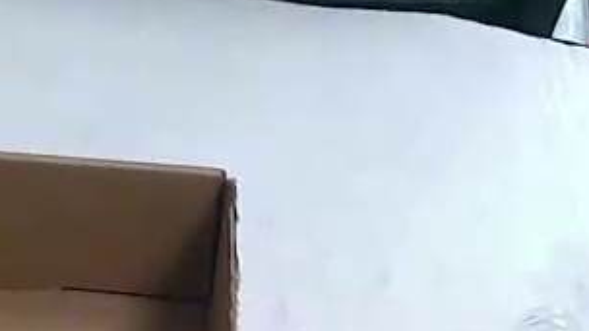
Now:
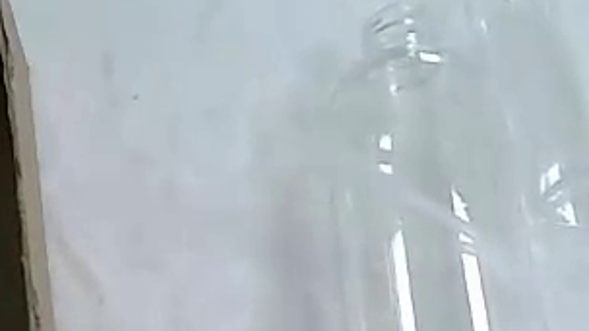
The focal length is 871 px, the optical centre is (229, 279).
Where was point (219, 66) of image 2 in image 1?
[381, 330]
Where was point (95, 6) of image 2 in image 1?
[281, 264]
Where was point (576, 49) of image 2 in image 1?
out of view
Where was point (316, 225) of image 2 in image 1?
out of view
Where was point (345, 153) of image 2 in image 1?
out of view
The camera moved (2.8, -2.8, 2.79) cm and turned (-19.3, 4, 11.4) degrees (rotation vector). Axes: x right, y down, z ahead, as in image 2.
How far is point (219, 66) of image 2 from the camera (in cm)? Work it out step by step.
Match in image 1: (381, 330)
Lens distortion: small
Corrected for the turn = (381, 330) rotated by (19.3, -4, -11.4) degrees = (301, 6)
Parallax in x = 301 - 219 = 82 px
Pixels from centre = 301 - 229 = 72 px
Depth = (focal length · move right - pixels from centre · move ahead) / parallax = (871 · 2.8 - 72 · 2.79) / 82 = (2438.8 - 200.88) / 82 = 2237.92 / 82 = 27.3 cm
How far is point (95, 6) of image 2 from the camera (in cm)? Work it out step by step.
Match in image 1: (281, 264)
Lens distortion: small
Corrected for the turn = (281, 264) rotated by (19.3, -4, -11.4) degrees = (186, -45)
Parallax in x = 186 - 95 = 91 px
Pixels from centre = 186 - 229 = -43 px
Depth = (focal length · move right - pixels from centre · move ahead) / parallax = (871 · 2.8 - (-43) · 2.79) / 91 = (2438.8 - (-119.97)) / 91 = 2558.77 / 91 = 28.1 cm
